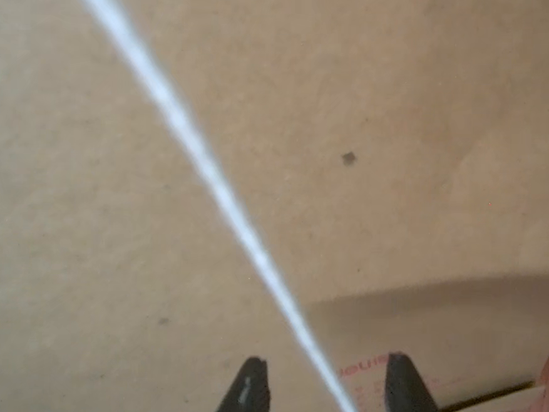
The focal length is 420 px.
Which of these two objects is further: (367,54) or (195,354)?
(195,354)

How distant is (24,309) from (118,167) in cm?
4.5

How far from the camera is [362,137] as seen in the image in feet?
0.274

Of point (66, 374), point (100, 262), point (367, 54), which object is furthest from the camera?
point (66, 374)

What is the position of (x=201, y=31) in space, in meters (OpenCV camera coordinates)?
(-0.011, -0.026, 0.065)

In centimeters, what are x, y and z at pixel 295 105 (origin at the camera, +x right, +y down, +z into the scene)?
(0.4, -1.8, 7.6)

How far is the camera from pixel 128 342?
0.122 metres

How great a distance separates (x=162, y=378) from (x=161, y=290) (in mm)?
37

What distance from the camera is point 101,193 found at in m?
0.087

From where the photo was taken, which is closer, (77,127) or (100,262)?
(77,127)

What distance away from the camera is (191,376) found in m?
0.137

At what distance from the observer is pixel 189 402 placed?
0.146 meters

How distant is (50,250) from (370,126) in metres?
0.070

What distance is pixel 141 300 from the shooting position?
0.367 feet

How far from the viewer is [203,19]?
64 millimetres

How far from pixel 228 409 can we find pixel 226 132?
46 millimetres

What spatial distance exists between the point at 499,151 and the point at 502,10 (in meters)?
0.034

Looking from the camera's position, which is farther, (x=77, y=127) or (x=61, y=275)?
(x=61, y=275)

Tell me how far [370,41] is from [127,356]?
0.334 ft

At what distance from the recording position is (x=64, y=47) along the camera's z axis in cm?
6.6

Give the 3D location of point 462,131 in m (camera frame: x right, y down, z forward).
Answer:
(0.041, -0.015, 0.086)

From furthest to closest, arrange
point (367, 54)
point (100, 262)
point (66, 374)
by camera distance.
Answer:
point (66, 374) → point (100, 262) → point (367, 54)

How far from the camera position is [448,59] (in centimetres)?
7.3
